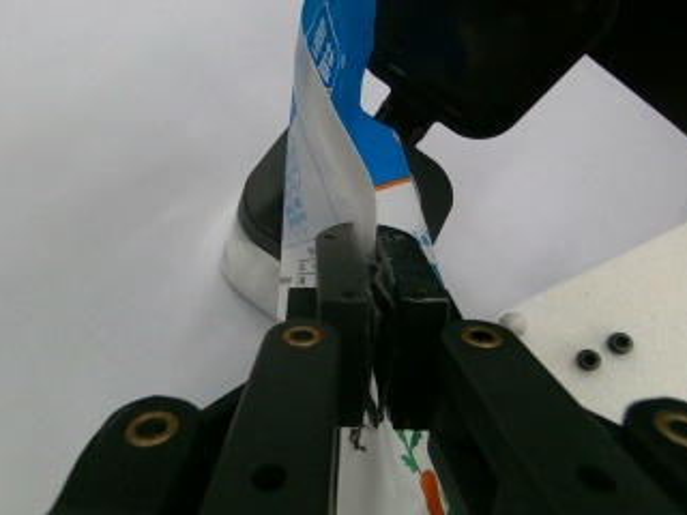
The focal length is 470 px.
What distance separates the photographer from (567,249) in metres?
0.323

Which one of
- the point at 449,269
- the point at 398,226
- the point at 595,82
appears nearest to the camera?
the point at 398,226

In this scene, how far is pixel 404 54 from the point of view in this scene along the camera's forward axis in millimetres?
186

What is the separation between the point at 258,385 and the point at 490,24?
159 mm

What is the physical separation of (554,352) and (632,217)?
0.315 metres

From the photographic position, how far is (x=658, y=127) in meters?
0.407

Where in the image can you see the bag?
(323, 162)

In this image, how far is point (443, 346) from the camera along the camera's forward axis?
0.248 ft

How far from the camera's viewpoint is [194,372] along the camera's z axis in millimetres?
215

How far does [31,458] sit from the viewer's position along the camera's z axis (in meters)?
0.182

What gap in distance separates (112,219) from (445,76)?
0.169 meters

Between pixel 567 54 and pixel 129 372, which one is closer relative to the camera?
pixel 567 54

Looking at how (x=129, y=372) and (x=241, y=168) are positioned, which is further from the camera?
(x=241, y=168)

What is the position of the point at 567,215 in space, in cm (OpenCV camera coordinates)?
(15.6, -2.9, 33.5)

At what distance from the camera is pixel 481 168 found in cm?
32.2

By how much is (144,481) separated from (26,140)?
238mm

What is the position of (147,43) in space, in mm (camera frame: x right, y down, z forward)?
(-116, -126, 267)

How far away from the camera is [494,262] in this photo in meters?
0.299
